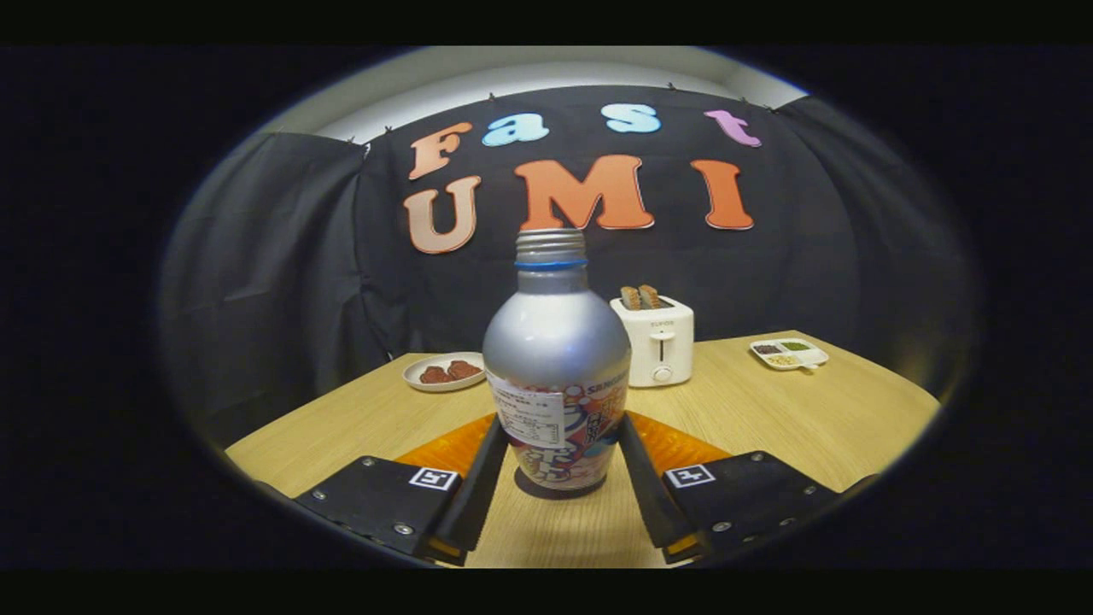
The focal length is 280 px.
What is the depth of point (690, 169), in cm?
57.0
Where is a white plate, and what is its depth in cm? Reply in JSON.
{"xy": [472, 357], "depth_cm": 67.1}
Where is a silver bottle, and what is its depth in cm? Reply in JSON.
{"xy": [556, 347], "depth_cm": 9.7}
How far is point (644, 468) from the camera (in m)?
0.09
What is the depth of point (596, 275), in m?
0.70
